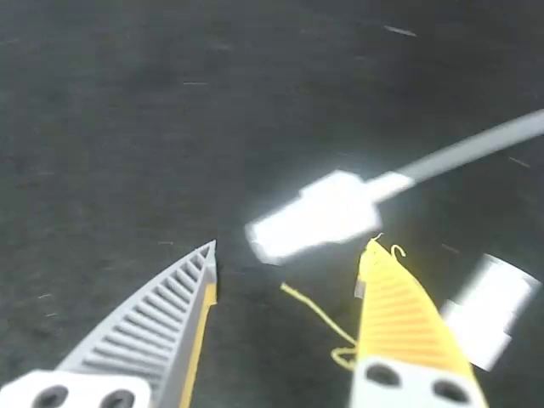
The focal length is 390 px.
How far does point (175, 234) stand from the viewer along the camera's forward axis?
0.504 feet

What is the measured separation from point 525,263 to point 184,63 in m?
0.158

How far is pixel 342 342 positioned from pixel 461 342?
2.01 inches

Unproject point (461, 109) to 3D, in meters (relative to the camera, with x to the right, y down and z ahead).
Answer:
(0.076, -0.034, 0.148)

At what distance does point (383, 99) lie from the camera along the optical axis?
0.482 feet

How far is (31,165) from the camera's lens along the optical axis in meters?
0.147

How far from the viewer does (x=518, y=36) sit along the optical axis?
5.67 inches

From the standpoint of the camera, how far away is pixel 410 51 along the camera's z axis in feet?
0.472

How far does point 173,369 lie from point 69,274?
0.326ft

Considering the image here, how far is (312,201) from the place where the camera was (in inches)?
6.03

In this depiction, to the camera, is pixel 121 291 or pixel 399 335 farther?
pixel 121 291

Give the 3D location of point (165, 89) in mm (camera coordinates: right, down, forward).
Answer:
(-36, -40, 143)

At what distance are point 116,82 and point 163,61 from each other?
19mm

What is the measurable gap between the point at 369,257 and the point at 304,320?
2.25 inches

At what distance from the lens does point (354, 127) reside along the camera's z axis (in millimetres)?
148

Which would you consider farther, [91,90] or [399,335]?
[91,90]

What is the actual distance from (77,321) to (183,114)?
0.310ft

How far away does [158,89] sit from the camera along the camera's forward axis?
0.143 metres

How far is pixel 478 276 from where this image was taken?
0.161 metres

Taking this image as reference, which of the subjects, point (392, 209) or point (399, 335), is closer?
point (399, 335)

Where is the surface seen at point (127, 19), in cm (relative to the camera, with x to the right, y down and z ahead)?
(-4.7, -6.4, 13.8)
